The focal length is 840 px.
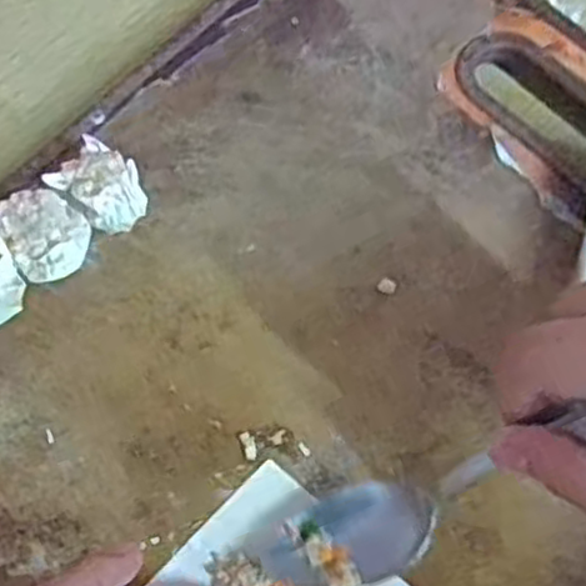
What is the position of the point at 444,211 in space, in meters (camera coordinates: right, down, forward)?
(0.059, -0.030, 0.362)

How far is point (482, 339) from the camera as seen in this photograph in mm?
342

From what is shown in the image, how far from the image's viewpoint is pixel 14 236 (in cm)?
31.6

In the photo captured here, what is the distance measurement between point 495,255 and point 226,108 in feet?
0.42

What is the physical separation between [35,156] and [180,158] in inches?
2.48

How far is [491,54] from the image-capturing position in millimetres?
396

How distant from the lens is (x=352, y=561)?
0.28m

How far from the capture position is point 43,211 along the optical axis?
0.32 metres

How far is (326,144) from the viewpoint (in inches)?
14.59

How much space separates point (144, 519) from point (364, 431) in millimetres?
90

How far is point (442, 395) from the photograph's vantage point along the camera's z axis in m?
0.33

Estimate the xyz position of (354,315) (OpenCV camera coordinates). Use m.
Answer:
(0.023, 0.011, 0.342)

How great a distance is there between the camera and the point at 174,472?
308 mm

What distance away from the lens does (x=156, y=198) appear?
0.35 m

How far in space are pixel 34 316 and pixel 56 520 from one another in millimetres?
83

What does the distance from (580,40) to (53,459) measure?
11.19 inches

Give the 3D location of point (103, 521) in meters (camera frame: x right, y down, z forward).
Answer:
(-0.071, 0.085, 0.298)

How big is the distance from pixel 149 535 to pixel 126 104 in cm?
18.3
